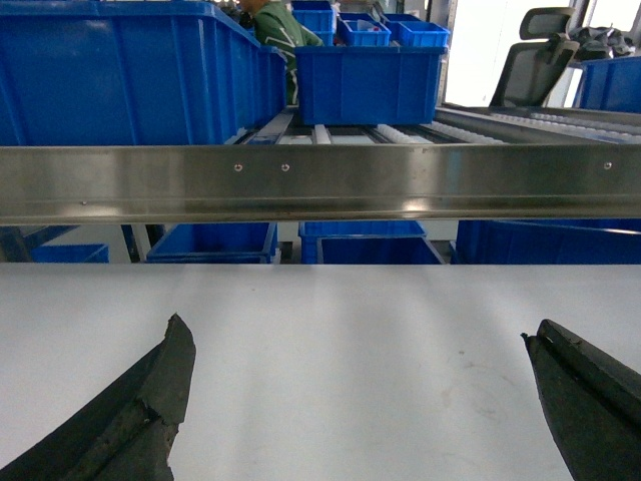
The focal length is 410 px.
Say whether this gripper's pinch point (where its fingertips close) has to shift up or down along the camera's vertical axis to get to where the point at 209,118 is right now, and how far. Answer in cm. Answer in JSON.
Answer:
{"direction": "up", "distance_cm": 18.0}

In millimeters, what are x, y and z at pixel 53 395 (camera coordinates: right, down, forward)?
(-269, 142, 395)

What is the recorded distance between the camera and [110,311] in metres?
0.51

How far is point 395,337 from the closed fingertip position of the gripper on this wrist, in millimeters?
383

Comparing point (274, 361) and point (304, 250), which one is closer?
point (274, 361)

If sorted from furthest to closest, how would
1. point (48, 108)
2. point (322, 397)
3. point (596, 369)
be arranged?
point (48, 108) > point (322, 397) > point (596, 369)

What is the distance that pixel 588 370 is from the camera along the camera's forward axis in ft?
0.27

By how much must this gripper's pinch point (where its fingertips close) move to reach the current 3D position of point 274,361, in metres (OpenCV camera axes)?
(-0.067, 0.096, 0.333)

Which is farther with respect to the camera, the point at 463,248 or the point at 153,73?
the point at 463,248

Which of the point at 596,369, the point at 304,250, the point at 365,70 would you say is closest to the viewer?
the point at 596,369

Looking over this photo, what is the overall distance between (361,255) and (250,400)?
905 millimetres

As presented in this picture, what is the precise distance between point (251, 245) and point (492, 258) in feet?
3.06

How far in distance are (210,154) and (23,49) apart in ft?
0.73

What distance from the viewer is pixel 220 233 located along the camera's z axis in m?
1.53

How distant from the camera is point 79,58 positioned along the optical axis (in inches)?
17.56

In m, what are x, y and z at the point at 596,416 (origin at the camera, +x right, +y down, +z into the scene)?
(0.050, 0.031, 0.075)

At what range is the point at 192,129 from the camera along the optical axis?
48.4cm

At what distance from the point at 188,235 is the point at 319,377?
1149 mm

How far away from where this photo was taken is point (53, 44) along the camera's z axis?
17.26 inches

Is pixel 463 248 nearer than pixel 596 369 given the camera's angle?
No

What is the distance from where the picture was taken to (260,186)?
0.51 meters

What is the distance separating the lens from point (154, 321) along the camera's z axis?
488 mm

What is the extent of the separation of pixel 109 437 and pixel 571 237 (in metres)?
0.93

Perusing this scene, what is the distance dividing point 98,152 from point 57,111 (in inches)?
2.53

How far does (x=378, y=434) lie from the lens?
0.36 meters

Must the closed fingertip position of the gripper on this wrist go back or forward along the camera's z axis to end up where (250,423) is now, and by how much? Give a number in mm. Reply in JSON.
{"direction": "forward", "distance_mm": 267}

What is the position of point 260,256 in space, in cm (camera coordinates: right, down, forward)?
(-18.8, 1.6, 111.7)
